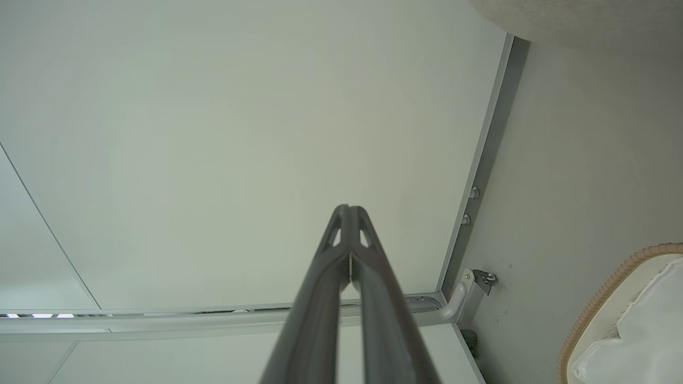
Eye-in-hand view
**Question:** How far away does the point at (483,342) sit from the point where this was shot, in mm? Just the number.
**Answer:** 776

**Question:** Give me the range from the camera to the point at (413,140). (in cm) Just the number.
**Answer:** 65.5

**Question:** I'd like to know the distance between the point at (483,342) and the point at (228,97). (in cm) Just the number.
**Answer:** 97.3

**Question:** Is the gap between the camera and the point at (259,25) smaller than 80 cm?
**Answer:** Yes

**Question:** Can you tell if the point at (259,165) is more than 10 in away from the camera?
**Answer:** Yes

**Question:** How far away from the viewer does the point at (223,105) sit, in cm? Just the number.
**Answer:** 58.4

